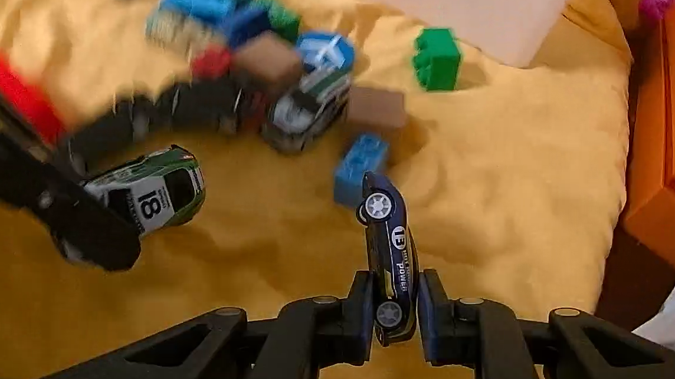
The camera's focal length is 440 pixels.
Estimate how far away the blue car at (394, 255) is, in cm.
12.6
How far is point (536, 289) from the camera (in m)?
0.193
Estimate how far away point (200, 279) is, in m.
0.157
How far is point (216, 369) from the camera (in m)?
0.069
